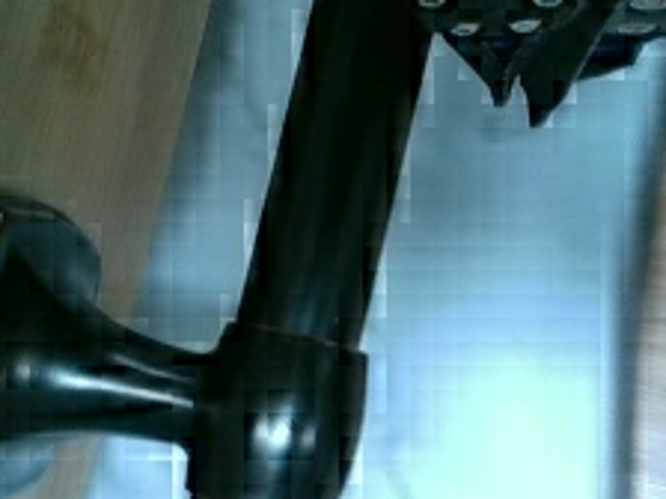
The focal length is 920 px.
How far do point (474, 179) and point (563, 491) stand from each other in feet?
0.258

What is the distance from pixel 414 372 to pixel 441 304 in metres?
0.018

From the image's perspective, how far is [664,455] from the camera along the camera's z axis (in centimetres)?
21.4

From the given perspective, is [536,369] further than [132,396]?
Yes

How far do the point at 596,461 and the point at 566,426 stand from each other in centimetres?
1.1

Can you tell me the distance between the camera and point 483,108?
0.233 meters

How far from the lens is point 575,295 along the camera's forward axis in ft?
0.732

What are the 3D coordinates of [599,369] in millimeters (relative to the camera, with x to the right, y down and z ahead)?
(64, 29, 220)

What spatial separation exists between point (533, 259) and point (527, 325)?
16 millimetres

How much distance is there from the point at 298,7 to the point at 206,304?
0.081 m

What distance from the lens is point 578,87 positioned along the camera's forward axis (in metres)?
0.231

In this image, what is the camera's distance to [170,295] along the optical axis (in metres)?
0.233

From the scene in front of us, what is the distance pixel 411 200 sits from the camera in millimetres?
231

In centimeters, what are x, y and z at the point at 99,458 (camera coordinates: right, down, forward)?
(-5.8, 5.2, 22.9)

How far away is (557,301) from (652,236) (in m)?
0.028

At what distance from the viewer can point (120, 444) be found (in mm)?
229

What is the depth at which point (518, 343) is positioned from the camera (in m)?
0.223

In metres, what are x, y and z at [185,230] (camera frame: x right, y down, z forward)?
(-0.038, -0.005, 0.235)

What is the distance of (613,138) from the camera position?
0.228 m

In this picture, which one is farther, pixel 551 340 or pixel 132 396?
pixel 551 340
